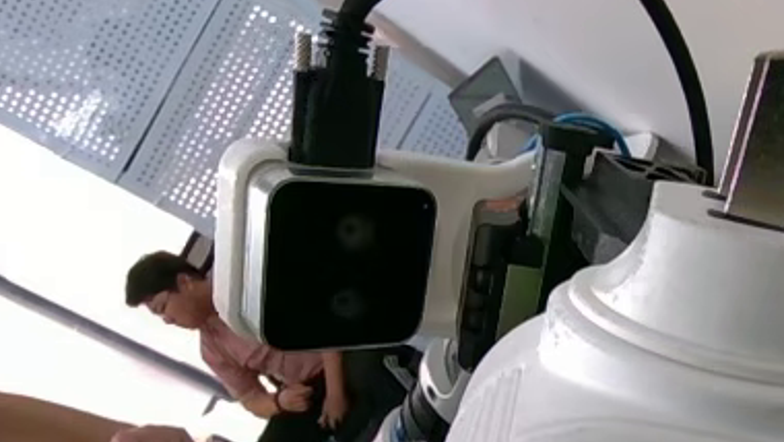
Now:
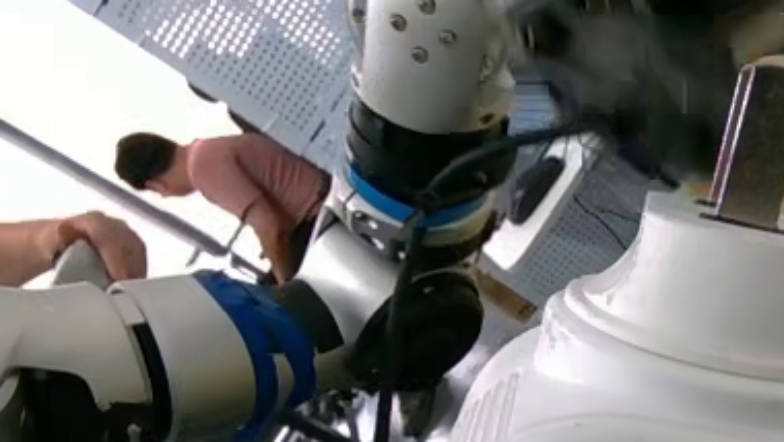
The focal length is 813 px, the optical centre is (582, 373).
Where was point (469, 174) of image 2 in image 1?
moved
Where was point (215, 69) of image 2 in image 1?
hidden
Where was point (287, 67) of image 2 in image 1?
hidden
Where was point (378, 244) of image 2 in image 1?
moved
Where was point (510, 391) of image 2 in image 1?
on the gripper
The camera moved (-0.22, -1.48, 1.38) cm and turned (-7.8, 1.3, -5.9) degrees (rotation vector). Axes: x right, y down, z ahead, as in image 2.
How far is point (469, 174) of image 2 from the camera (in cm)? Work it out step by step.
In image 1: it moved, so can't triangulate
Depth ≈ 31.7 cm
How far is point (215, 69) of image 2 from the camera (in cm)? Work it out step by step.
In image 1: hidden, so can't triangulate
Depth ≈ 111.2 cm
